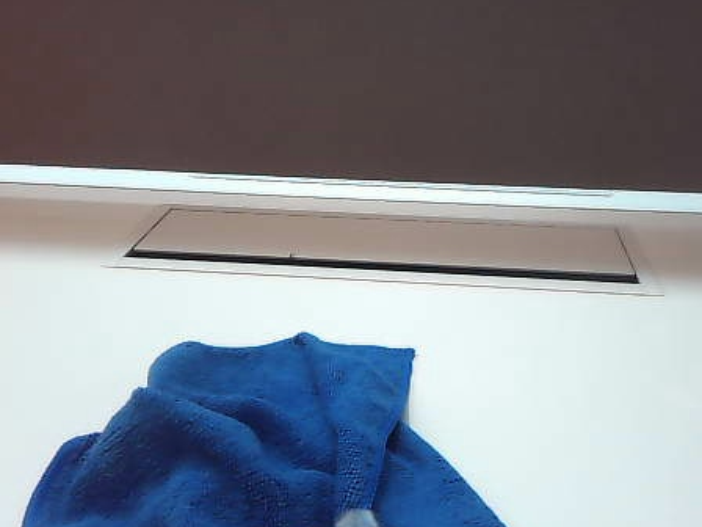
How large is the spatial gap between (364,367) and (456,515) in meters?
0.101

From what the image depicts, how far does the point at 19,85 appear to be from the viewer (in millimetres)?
619

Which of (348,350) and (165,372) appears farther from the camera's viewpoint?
(348,350)

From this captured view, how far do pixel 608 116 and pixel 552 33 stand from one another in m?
0.082

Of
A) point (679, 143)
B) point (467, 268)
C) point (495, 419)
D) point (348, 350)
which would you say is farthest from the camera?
point (679, 143)

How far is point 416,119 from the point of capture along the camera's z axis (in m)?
0.585

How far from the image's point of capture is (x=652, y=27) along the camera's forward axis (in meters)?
0.525

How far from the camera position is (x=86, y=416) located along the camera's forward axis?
0.374 metres

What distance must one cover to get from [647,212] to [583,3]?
18.5 cm

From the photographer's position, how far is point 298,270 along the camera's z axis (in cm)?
51.3

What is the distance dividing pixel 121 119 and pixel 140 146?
0.026 metres

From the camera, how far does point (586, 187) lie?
0.593m

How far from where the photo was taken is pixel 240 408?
0.329 metres

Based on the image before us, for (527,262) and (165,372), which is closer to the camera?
(165,372)

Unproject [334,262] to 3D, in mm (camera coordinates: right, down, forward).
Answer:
(-12, -1, 522)

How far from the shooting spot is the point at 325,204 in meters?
0.618

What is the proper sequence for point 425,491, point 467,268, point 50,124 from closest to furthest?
1. point 425,491
2. point 467,268
3. point 50,124

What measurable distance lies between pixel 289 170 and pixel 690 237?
1.103 feet

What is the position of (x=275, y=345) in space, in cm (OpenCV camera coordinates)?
(-4.3, 4.7, 41.1)

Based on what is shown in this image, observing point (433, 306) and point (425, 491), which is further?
point (433, 306)

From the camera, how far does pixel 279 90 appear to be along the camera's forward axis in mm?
589

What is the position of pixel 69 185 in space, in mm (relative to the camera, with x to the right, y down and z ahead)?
(-254, -70, 667)

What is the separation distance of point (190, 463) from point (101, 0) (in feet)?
1.388
